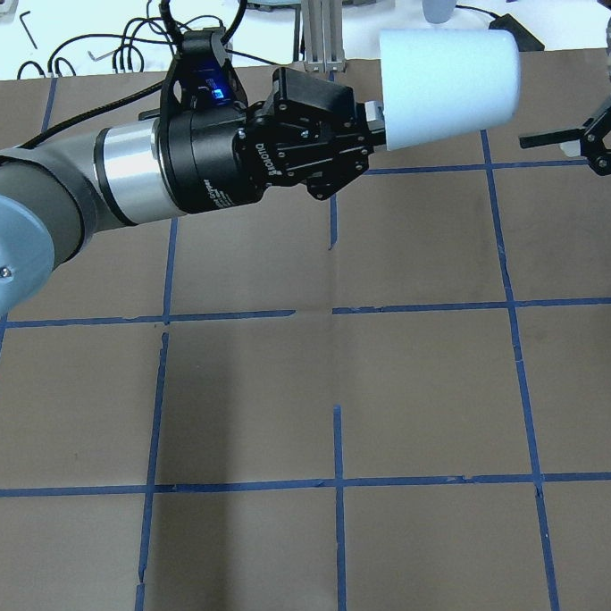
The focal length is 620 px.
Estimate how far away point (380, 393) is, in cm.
83.0
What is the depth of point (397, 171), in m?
0.980
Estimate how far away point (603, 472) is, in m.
0.772
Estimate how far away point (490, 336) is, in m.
0.859
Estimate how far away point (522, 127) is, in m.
0.997
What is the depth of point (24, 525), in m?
0.781
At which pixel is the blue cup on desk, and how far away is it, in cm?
(434, 11), 118.7 cm
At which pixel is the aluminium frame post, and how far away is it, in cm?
(322, 43), 100.7 cm
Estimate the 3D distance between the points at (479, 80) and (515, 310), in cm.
53.3
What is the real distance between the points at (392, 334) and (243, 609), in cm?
39.5
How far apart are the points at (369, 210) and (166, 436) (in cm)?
44.2
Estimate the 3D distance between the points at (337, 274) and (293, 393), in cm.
18.9
